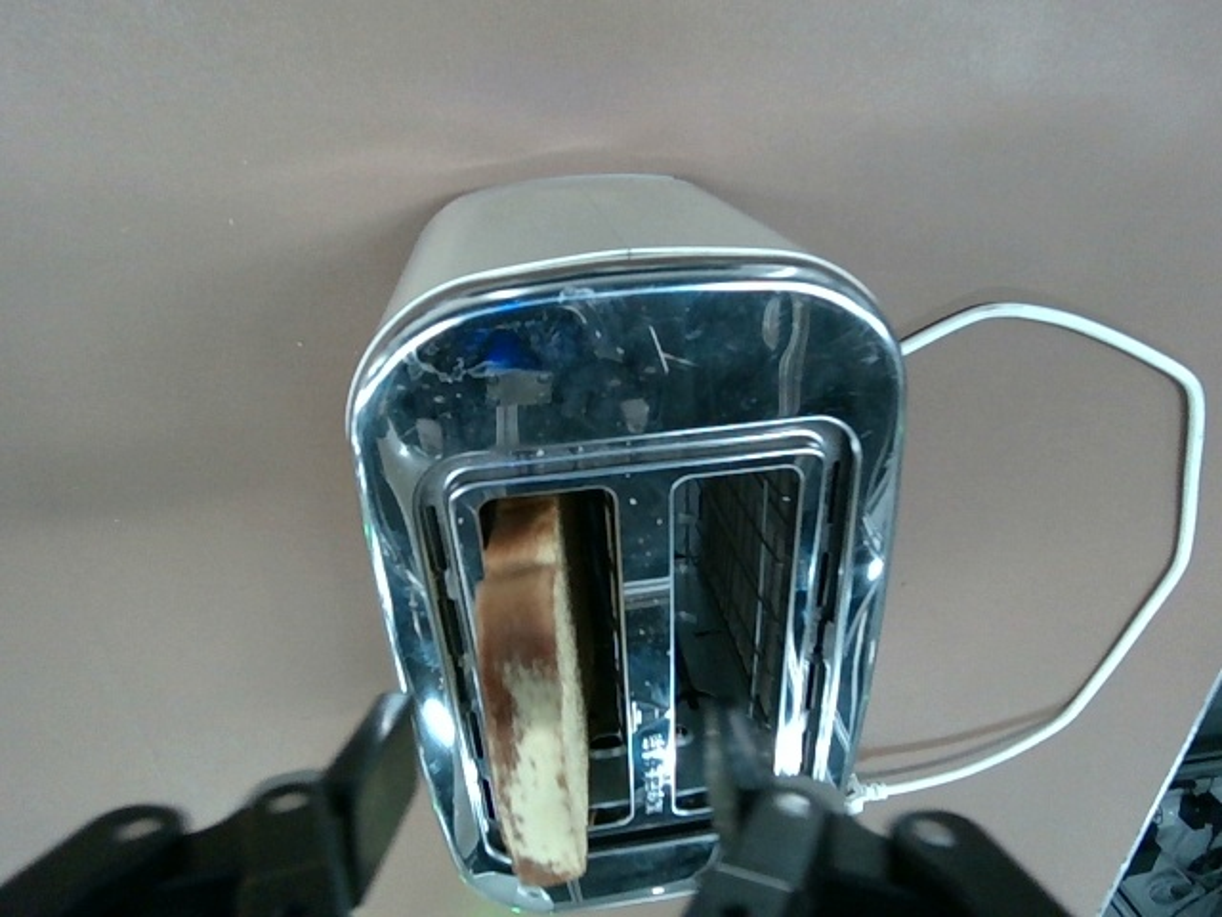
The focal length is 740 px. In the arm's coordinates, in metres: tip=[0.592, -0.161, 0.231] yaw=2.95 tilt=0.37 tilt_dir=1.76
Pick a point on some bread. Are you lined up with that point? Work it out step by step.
Bread: at (527, 600)
Spot straight below the gripper: (561, 685)
Offset right in the image: about -0.007 m
Offset up in the image: about 0.014 m
Image right, in the arm's axes = (cos(yaw), sin(yaw)) = (cos(2.95), sin(2.95)) = (-0.982, 0.190)
Image up, in the arm's axes = (-sin(yaw), cos(yaw)) = (-0.190, -0.982)
Move = offset right * image right + offset up * image up = -0.007 * (-0.982, 0.190) + 0.014 * (-0.190, -0.982) = (0.004, -0.015) m
New position = tip + move = (0.592, -0.161) + (0.004, -0.015) = (0.596, -0.176) m
Length of the move = sqrt(0.004^2 + (-0.015)^2) = 0.016 m
Lined up (within 0.02 m)? 0.016 < 0.02, so yes
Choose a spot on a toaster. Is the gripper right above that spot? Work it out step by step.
Toaster: at (608, 342)
Spot straight below the gripper: (561, 685)
Offset right in the image: about 0.017 m
Offset up in the image: about 0.072 m
Image right, in the arm's axes = (cos(yaw), sin(yaw)) = (cos(2.95), sin(2.95)) = (-0.982, 0.190)
Image up, in the arm's axes = (-sin(yaw), cos(yaw)) = (-0.190, -0.982)
Move = offset right * image right + offset up * image up = 0.017 * (-0.982, 0.190) + 0.072 * (-0.190, -0.982) = (-0.030, -0.067) m
New position = tip + move = (0.592, -0.161) + (-0.030, -0.067) = (0.562, -0.228) m
Length of the move = sqrt((-0.030)^2 + (-0.067)^2) = 0.073 m
Lined up (within 0.02 m)? 0.073 >= 0.02, so no
